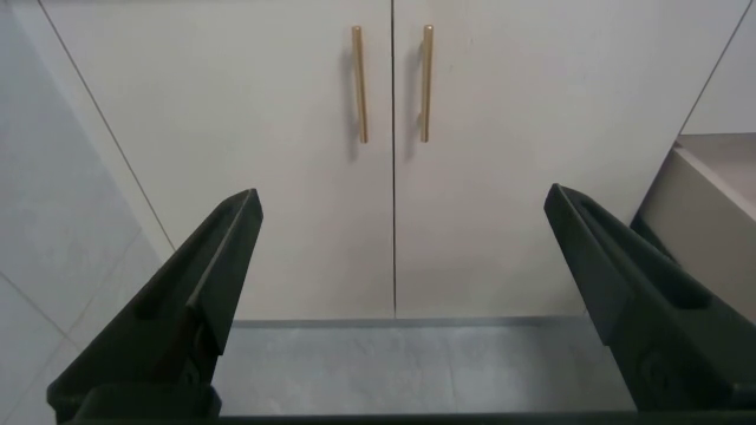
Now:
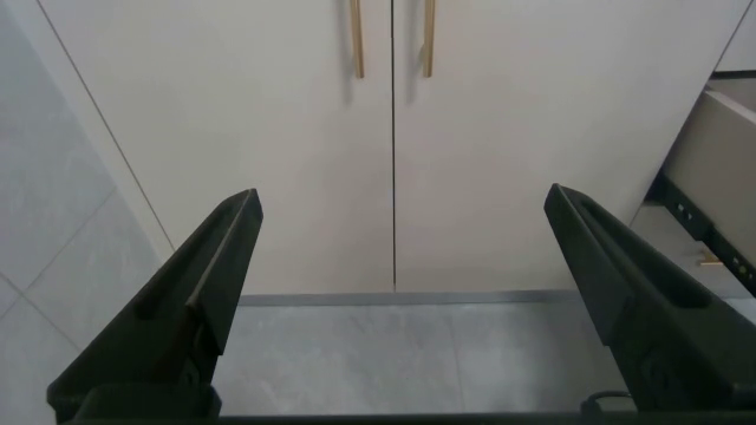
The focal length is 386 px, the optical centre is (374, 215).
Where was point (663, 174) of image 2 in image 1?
[640, 218]
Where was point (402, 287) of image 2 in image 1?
[402, 312]
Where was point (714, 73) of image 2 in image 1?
[680, 134]
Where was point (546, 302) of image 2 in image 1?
[537, 325]
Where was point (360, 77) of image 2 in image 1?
[364, 140]
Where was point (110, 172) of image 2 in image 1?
[135, 216]
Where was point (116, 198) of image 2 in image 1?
[140, 238]
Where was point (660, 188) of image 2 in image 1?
[639, 229]
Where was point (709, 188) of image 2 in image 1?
[678, 235]
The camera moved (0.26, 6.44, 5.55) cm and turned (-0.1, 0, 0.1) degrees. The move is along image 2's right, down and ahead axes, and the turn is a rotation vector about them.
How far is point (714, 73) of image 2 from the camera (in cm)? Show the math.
In image 1: (680, 134)
Lens distortion: small
Corrected for the turn = (680, 134) rotated by (0.1, 0, -0.1) degrees = (680, 133)
Parallax in y = 133 − 73 = 60 px
Pixels from centre = 133 − 215 = -82 px
Depth = (focal length × move down − pixels from centre × move ahead) ÷ parallax = (386 × 6.44 − (-82) × 5.55) ÷ 60 = (2485.84 − (-455.1)) ÷ 60 = 2940.94 ÷ 60 = 49.0 cm
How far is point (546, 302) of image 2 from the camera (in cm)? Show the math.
In image 1: (537, 325)
Lens distortion: small
Corrected for the turn = (537, 325) rotated by (0.1, 0, -0.1) degrees = (537, 324)
Parallax in y = 324 − 302 = 22 px
Pixels from centre = 324 − 215 = 109 px
Depth = (focal length × move down − pixels from centre × move ahead) ÷ parallax = (386 × 6.44 − 109 × 5.55) ÷ 22 = (2485.84 − 604.95) ÷ 22 = 1880.89 ÷ 22 = 85.5 cm
